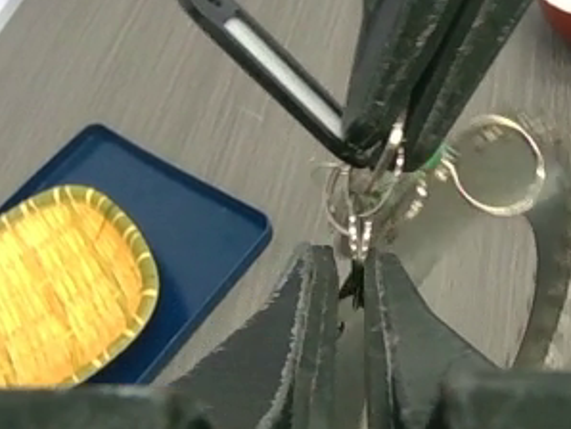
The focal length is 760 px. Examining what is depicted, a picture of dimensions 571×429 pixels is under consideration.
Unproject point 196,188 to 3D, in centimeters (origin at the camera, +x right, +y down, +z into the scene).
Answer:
(-7.0, -2.1, 61.3)

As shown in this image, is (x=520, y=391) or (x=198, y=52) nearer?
(x=520, y=391)

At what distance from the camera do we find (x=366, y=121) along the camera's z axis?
12.9 cm

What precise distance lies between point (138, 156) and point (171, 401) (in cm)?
62.8

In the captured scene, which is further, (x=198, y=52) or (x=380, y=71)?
(x=198, y=52)

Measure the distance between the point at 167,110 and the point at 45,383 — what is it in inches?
10.28

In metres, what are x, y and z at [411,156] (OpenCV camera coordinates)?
(0.022, -0.010, 0.131)

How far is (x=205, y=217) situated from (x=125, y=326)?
0.112 m

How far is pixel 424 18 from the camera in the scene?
12.0cm

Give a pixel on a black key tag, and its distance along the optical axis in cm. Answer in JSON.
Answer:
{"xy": [257, 62], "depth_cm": 13.0}

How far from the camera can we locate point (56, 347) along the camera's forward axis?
1.806ft

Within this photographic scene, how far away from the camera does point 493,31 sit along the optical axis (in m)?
0.119

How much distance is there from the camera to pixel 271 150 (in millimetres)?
620

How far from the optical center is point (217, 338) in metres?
0.533

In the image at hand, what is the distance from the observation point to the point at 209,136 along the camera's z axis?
646 millimetres

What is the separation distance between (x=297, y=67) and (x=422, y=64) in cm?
2.3

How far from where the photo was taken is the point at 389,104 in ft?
0.414

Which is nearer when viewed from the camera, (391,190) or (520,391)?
(520,391)

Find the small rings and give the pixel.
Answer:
[366,200]
